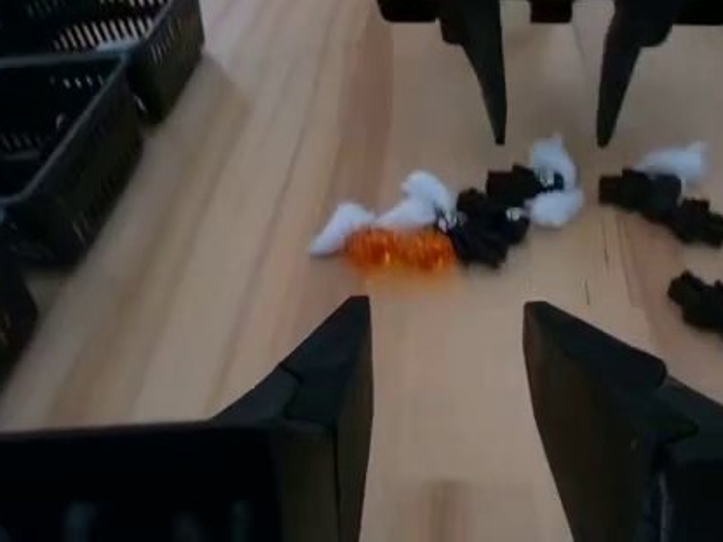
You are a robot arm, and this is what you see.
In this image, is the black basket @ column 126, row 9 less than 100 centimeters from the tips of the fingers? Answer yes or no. Yes
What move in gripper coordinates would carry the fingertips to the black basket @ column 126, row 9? Left by 21.4 centimeters / up by 6.9 centimeters / forward by 31.0 centimeters
